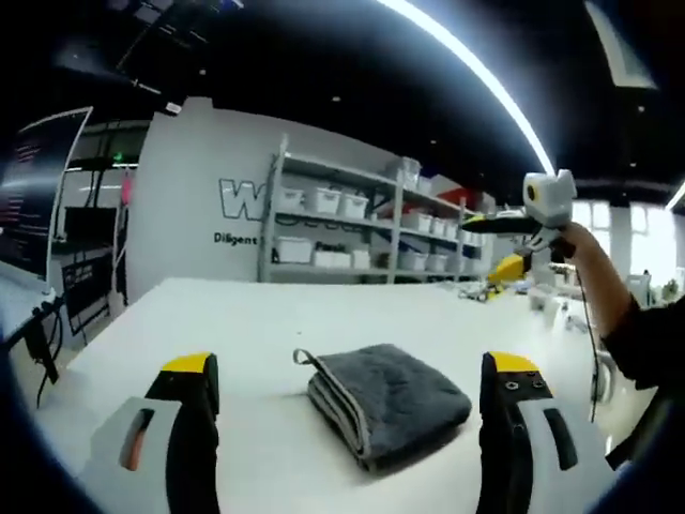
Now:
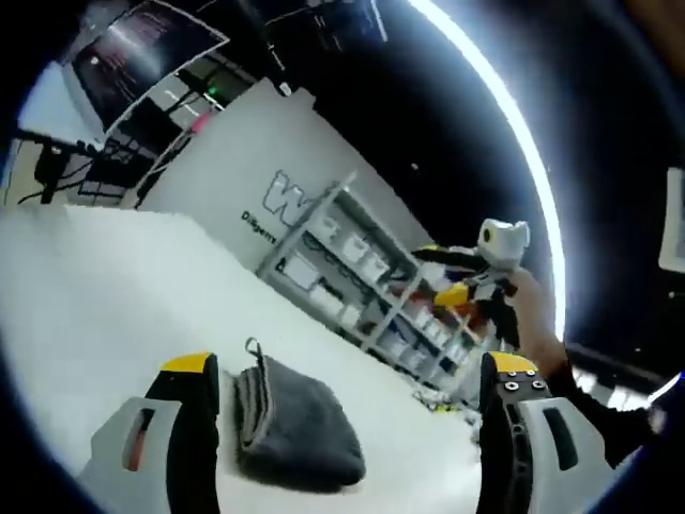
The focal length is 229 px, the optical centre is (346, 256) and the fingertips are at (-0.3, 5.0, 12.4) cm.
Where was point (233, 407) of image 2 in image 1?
[324, 423]
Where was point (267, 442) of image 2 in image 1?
[375, 440]
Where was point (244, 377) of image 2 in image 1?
[314, 389]
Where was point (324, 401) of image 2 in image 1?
[391, 359]
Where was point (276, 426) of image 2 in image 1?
[370, 418]
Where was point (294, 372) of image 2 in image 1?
[349, 353]
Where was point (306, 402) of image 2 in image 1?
[377, 373]
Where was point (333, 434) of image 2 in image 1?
[420, 387]
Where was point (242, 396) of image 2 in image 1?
[325, 409]
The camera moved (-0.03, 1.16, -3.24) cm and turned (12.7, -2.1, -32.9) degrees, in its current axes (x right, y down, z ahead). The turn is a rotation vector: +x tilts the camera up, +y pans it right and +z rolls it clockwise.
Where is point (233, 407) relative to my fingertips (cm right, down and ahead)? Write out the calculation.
Same point in image 1: (324, 423)
Lens distortion: too large to triangulate
Depth ~ 22.0 cm
Right of the camera ~ -14.4 cm
Down from the camera ~ 19.3 cm
From the fingertips = (right, down, depth) - fingertips = (-14.4, 19.3, 22.0) - (-0.3, 5.0, 12.4) = (-14.1, 14.3, 9.6) cm
Between the fingers? no
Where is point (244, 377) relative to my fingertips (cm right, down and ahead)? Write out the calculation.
Same point in image 1: (314, 389)
Lens distortion: too large to triangulate
Depth ~ 27.6 cm
Right of the camera ~ -14.8 cm
Down from the camera ~ 17.5 cm
From the fingertips = (right, down, depth) - fingertips = (-14.8, 17.5, 27.6) - (-0.3, 5.0, 12.4) = (-14.5, 12.5, 15.2) cm
Between the fingers? no
